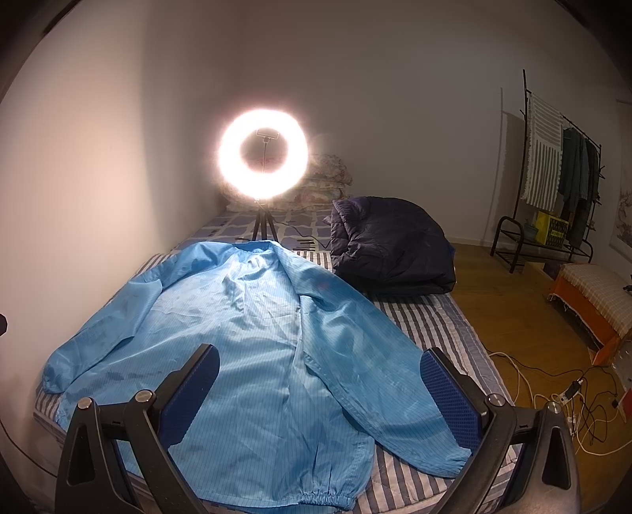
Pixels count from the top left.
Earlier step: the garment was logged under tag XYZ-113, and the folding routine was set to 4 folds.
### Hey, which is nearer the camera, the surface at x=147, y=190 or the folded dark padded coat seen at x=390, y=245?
Looks like the folded dark padded coat seen at x=390, y=245.

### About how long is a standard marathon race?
About 42.2 kilometres

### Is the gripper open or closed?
The gripper is open.

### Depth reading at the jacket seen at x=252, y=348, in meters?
Estimated at 0.445m.

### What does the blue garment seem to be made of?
Thin, shiny woven fabric

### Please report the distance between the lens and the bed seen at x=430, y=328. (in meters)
0.503m.

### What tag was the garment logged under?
The garment was logged under tag XYZ-113.

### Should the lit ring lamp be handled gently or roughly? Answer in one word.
Gently

